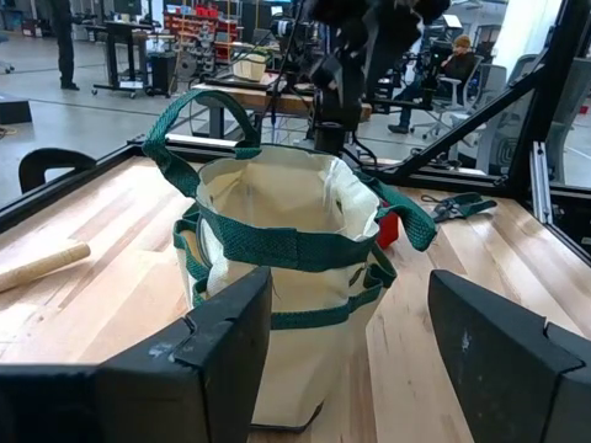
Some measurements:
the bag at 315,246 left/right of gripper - left
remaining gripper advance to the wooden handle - 0.233 m
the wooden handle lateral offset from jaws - left by 0.288 m
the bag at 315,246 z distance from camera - 0.180 m
